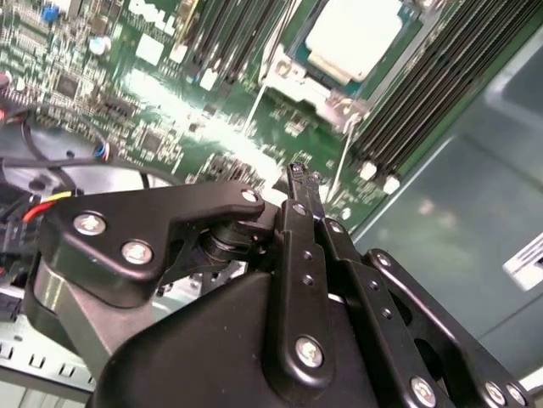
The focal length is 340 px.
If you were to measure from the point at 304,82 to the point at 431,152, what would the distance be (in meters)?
0.100

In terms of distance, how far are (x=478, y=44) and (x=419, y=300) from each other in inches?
6.59

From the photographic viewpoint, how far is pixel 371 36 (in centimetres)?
18.5

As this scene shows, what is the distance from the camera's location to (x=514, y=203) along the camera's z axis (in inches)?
6.23

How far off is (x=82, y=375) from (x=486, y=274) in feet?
0.808

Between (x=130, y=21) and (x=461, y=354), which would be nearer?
(x=461, y=354)

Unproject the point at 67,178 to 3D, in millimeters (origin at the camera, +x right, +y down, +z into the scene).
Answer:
(-132, -15, 218)

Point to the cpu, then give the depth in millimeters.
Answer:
(352, 35), 185 millimeters

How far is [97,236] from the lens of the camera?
6.9cm

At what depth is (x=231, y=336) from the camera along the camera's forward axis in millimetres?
67

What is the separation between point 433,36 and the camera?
19.2cm

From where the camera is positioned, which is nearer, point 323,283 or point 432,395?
point 432,395

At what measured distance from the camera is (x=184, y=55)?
0.182 meters

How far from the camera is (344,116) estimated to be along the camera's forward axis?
20.9 cm

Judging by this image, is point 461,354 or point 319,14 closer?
point 461,354

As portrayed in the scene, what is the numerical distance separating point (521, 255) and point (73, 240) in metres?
0.168

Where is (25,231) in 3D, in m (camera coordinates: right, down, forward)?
(-0.116, 0.014, 0.157)

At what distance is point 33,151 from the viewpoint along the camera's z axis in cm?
21.6
